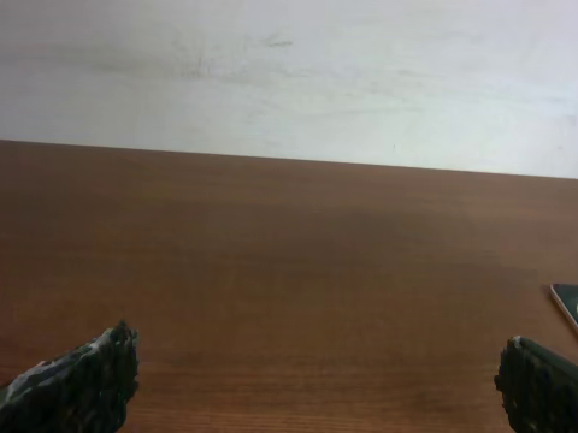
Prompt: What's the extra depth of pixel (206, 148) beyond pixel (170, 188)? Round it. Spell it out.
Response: Ten centimetres

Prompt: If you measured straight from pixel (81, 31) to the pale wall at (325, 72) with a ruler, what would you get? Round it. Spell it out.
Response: Thirty-four centimetres

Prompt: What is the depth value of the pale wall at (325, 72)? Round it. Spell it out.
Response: Fifty-six centimetres

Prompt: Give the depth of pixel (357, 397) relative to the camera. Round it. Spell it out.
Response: Twenty-seven centimetres

